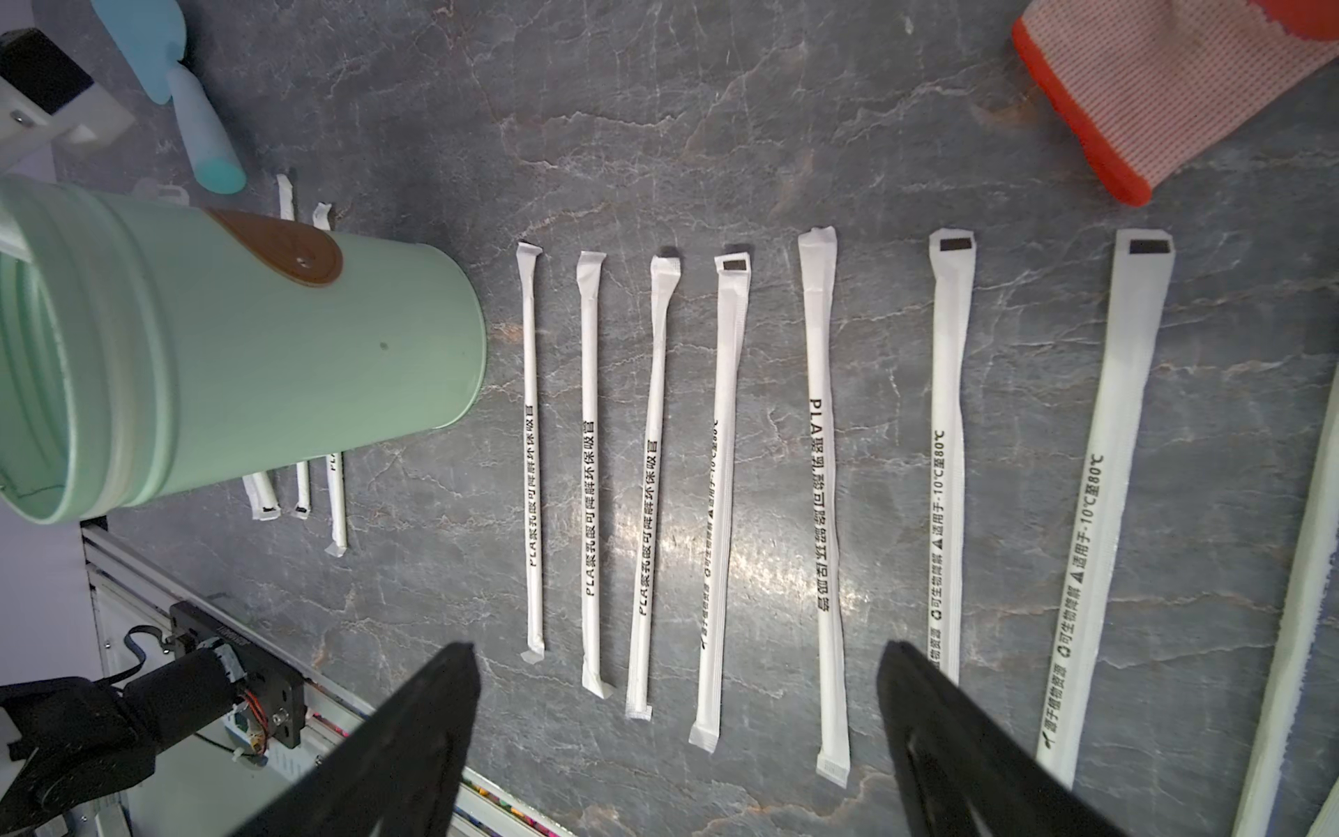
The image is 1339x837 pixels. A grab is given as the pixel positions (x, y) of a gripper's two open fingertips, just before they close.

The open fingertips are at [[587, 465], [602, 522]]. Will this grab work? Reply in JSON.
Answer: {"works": false, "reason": "too_narrow"}

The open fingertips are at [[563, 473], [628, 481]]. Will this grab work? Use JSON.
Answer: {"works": true}

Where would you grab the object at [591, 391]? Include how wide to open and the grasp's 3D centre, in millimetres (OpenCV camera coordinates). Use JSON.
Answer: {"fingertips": [[571, 490], [619, 497]], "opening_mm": 30, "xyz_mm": [-42, 44, 253]}

